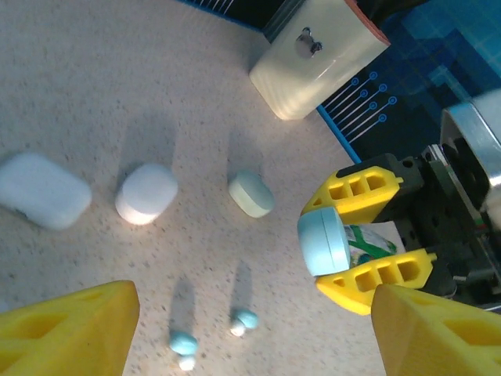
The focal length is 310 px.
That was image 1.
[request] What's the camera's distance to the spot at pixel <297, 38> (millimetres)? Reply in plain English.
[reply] The spot at pixel <297, 38> appears at a camera distance of 494 mm.
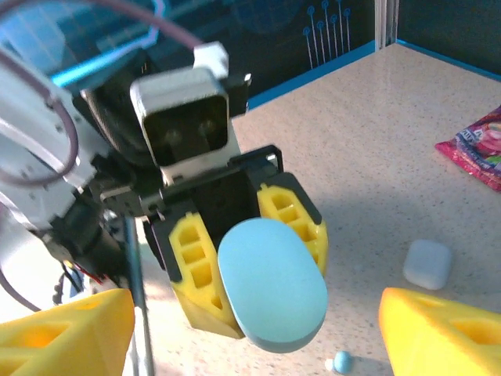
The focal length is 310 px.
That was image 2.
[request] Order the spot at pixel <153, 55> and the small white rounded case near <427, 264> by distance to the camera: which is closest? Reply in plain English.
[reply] Measured from the camera, the closer of the spot at pixel <153, 55> and the small white rounded case near <427, 264> is the small white rounded case near <427, 264>.
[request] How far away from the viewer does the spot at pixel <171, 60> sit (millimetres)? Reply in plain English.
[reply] The spot at pixel <171, 60> appears at a camera distance of 656 mm.
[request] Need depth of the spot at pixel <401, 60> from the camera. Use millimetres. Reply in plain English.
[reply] Along the camera's viewing axis, the spot at pixel <401, 60> is 686 mm out.
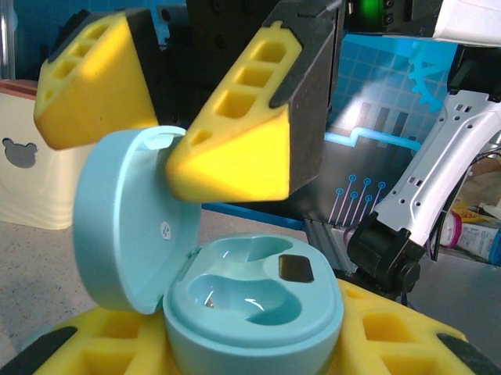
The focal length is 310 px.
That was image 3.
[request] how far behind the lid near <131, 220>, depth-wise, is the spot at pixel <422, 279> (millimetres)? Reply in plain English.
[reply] Relative to the lid near <131, 220>, the spot at pixel <422, 279> is further back by 528 mm.
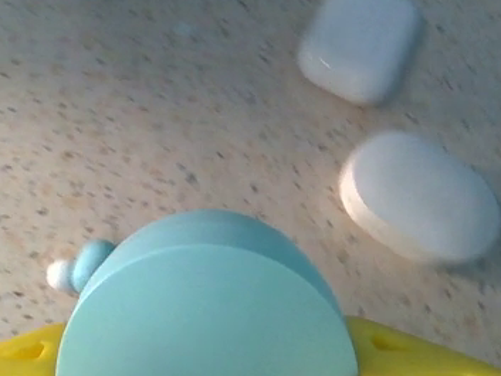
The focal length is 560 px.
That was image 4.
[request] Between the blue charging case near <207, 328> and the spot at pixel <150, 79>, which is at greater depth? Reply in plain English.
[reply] Between the blue charging case near <207, 328> and the spot at pixel <150, 79>, the greater distance from the camera belongs to the spot at pixel <150, 79>.
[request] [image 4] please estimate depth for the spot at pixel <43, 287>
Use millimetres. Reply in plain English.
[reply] From where the picture was taken, the spot at pixel <43, 287> is about 206 mm away.
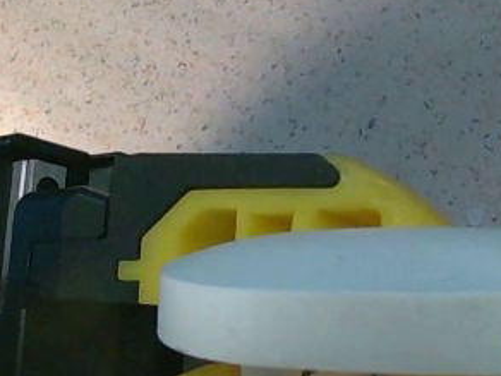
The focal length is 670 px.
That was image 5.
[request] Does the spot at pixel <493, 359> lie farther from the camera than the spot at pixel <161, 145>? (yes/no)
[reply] no
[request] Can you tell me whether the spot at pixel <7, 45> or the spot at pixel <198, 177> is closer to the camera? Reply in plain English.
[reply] In this photo, of the spot at pixel <7, 45> and the spot at pixel <198, 177>, the one closer to the camera is the spot at pixel <198, 177>.
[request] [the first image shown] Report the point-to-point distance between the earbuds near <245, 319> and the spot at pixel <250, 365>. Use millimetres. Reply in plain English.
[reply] Between the earbuds near <245, 319> and the spot at pixel <250, 365>, the distance is 37 mm.
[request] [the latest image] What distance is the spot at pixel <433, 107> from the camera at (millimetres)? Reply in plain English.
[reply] Seen from the camera, the spot at pixel <433, 107> lies at a depth of 287 mm.
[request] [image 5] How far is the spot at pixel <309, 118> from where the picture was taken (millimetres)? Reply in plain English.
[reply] From the lens, the spot at pixel <309, 118> is about 321 mm away.
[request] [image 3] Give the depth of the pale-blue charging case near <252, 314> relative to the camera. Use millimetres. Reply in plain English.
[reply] The picture puts the pale-blue charging case near <252, 314> at a depth of 67 mm.
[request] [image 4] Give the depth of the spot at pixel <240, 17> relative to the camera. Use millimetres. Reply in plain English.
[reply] The camera is separated from the spot at pixel <240, 17> by 257 mm.
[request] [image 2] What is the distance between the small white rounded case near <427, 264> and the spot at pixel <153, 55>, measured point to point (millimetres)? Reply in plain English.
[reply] The actual distance between the small white rounded case near <427, 264> and the spot at pixel <153, 55> is close to 621 mm.
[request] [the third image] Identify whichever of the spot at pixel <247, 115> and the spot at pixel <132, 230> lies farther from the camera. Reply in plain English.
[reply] For the spot at pixel <247, 115> versus the spot at pixel <132, 230>, the deeper object is the spot at pixel <247, 115>.
